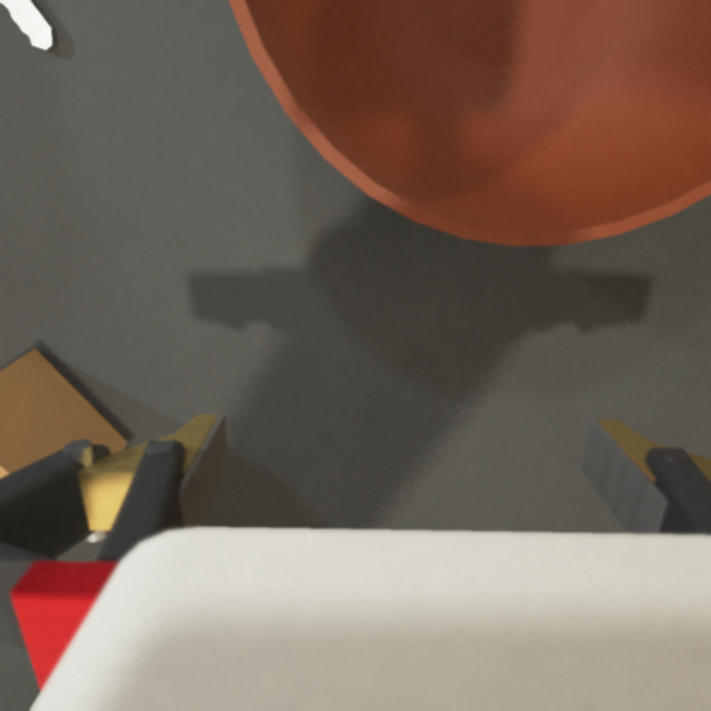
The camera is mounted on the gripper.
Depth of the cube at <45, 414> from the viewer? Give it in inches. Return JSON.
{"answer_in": 6.8}

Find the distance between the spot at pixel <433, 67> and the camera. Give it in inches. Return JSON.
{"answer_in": 5.7}

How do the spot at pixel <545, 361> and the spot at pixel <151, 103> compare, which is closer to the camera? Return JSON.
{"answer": "spot at pixel <151, 103>"}

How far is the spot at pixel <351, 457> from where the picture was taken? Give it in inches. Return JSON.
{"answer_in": 8.0}

